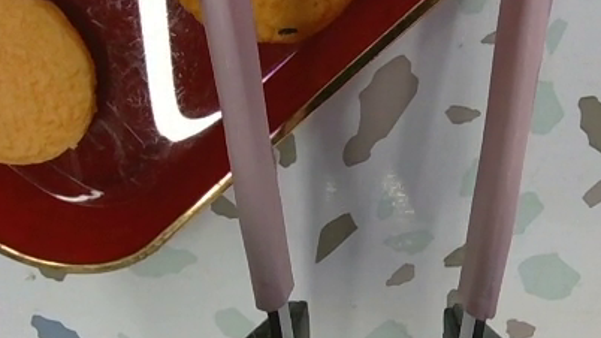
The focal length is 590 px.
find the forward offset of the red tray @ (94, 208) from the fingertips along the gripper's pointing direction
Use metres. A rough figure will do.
0.02 meters.
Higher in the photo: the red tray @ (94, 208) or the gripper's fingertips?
The red tray @ (94, 208).
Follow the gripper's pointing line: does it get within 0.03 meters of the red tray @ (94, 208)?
Nope.
